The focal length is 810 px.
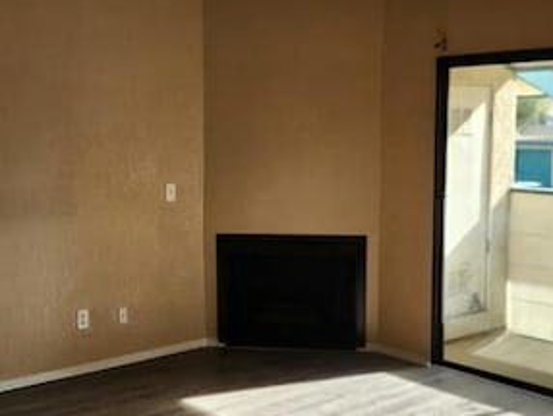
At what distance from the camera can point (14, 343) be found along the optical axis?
16.0 ft

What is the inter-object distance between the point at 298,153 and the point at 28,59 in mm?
2050

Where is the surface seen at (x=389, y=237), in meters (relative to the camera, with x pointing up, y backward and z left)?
(-0.20, -5.94, -0.78)

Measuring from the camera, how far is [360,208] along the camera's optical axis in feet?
19.6

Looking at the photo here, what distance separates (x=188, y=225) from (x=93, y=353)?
112 cm

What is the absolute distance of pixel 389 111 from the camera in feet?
19.3

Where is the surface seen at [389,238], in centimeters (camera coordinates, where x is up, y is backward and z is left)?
(-22, -594, -78)

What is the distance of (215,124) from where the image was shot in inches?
228

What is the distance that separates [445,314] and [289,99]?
5.96ft

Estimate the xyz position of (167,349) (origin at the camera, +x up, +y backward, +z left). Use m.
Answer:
(-1.00, -5.75, 0.78)

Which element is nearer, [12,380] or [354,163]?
[12,380]

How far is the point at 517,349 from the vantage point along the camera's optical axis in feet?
18.0

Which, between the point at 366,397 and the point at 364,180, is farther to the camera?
the point at 364,180

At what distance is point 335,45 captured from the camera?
5852 mm

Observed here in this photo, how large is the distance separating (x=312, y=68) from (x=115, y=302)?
2.15 m

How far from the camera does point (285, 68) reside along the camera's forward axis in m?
5.81

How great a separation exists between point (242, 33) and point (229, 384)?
2.41m

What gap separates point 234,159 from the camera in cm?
582

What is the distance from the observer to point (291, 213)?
5909mm

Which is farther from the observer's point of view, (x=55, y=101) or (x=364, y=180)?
(x=364, y=180)

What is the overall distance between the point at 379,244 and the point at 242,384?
1508 millimetres
